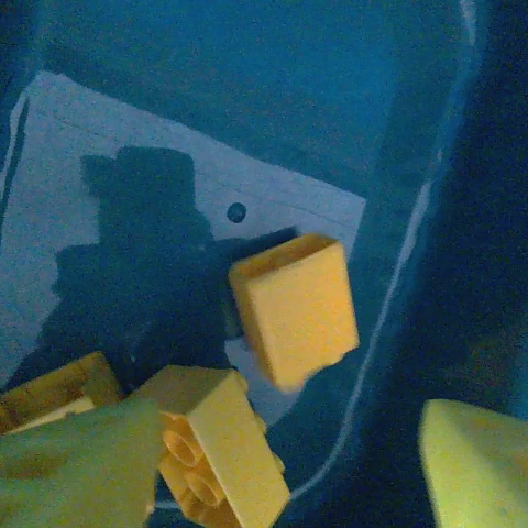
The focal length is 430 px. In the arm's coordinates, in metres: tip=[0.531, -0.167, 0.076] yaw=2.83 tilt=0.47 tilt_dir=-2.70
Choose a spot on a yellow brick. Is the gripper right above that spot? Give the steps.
Yellow brick: pixel (292, 288)
Spot straight below the gripper: (241, 349)
Error right in the picture ~ 0.012 m
Error up in the picture ~ 0.023 m
Picture right, in the arm's axes = (cos(yaw), sin(yaw)) = (cos(2.83), sin(2.83)) = (-0.952, 0.307)
Picture up, in the arm's axes = (-sin(yaw), cos(yaw)) = (-0.307, -0.952)
Move = error right * picture right + error up * picture up = 0.012 * (-0.952, 0.307) + 0.023 * (-0.307, -0.952) = (-0.018, -0.018) m
Goal = tip + move = (0.531, -0.167) + (-0.018, -0.018) = (0.513, -0.185) m
Distance to move = sqrt((-0.018)**2 + (-0.018)**2) = 0.025 m
Lined up (within 0.02 m)? 0.025 >= 0.02, so no
